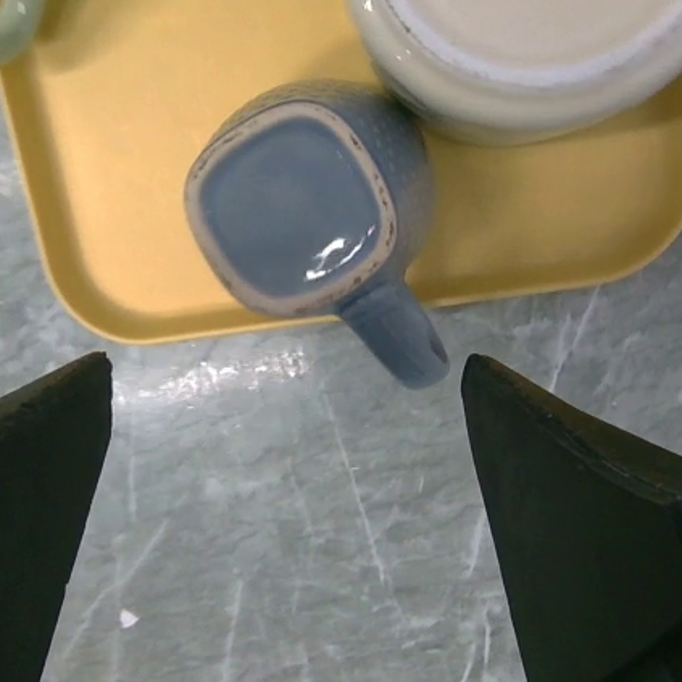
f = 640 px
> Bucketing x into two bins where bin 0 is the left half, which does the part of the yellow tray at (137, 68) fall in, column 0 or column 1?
column 0
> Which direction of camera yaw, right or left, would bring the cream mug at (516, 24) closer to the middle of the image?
right
